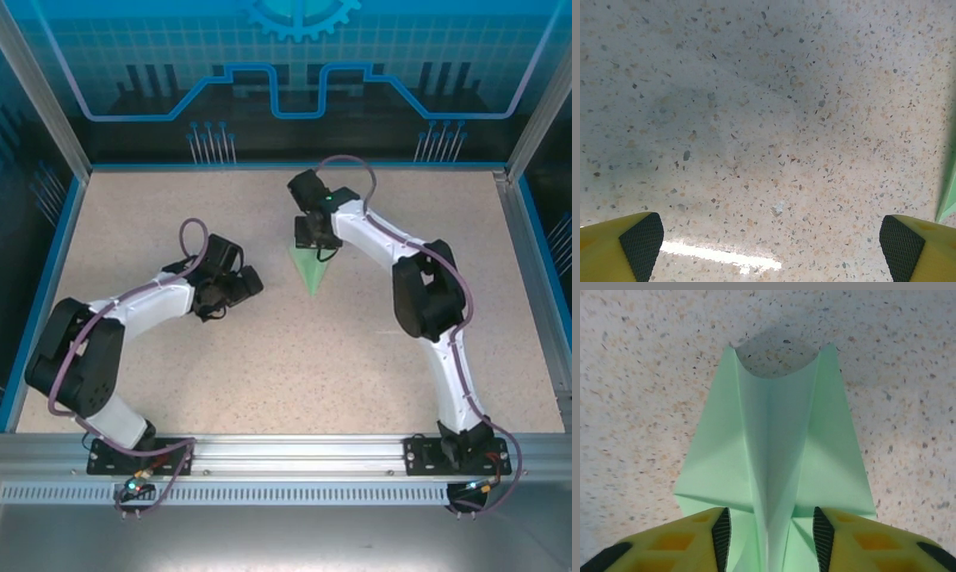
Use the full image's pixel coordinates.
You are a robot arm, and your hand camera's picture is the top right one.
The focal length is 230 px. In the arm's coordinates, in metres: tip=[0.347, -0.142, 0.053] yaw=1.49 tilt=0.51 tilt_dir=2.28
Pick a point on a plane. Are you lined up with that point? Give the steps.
Plane: pixel (949, 194)
Going straight down, the gripper lands at: (744, 191)
Offset right in the picture ≈ 0.179 m
Offset up in the picture ≈ -0.024 m
Picture right, in the arm's axes = (cos(yaw), sin(yaw)) = (cos(1.49), sin(1.49)) = (0.081, 0.997)
Picture up, in the arm's axes = (-sin(yaw), cos(yaw)) = (-0.997, 0.081)
Move = offset right · picture right + offset up · picture up = 0.179 · (0.081, 0.997) + (-0.024) · (-0.997, 0.081) = (0.038, 0.177) m
New position = tip + move = (0.347, -0.142) + (0.038, 0.177) = (0.385, 0.035) m
Distance to move = √(0.038² + 0.177²) = 0.181 m
Lined up (within 0.02 m)? 0.181 ≥ 0.02, so no
